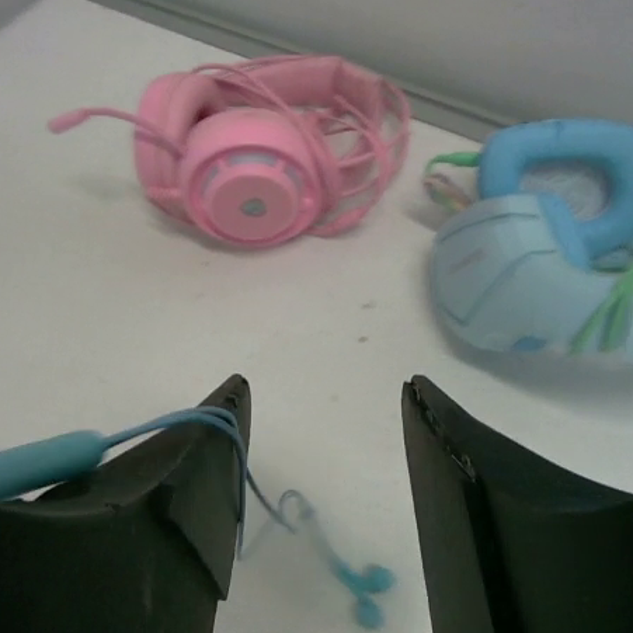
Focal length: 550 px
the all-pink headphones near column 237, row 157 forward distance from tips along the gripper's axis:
22.5 cm
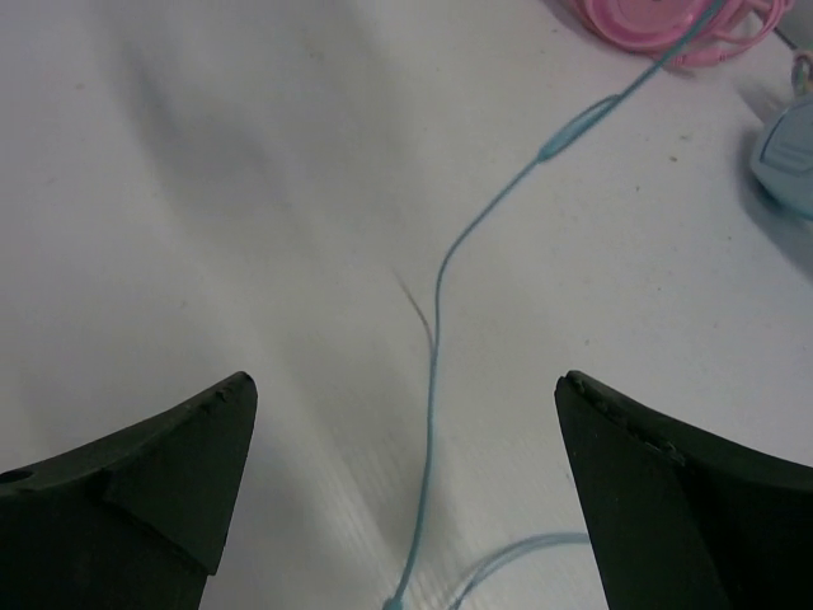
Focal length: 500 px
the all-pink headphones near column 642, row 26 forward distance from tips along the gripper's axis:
31.7 cm
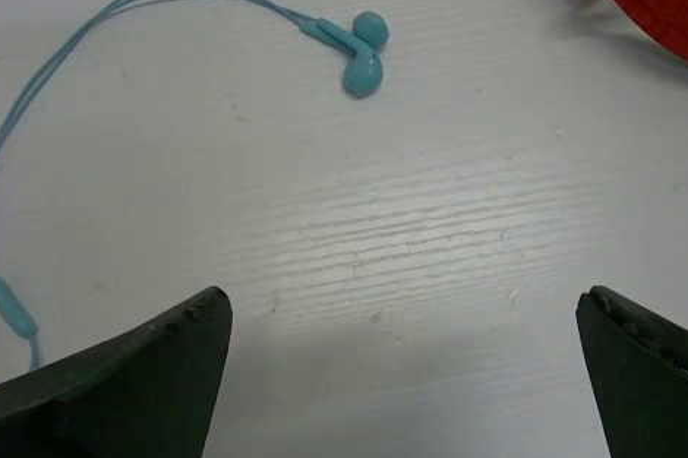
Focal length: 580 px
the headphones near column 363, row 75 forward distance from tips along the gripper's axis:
10.7 cm
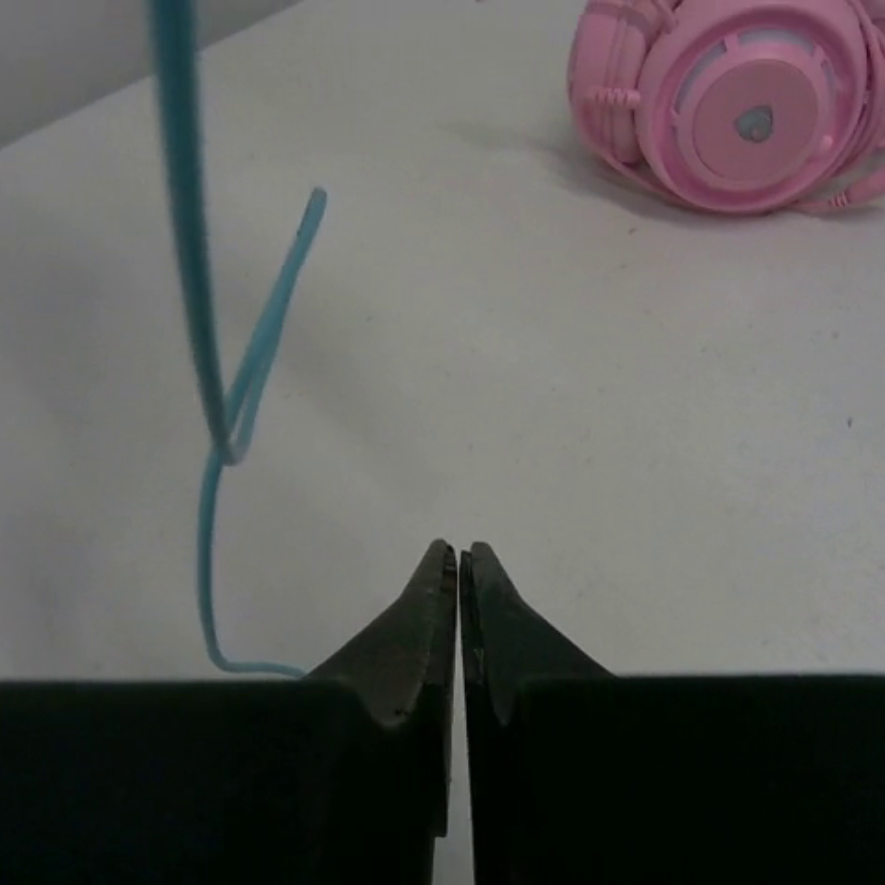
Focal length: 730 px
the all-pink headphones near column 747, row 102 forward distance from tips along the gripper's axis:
24.1 cm
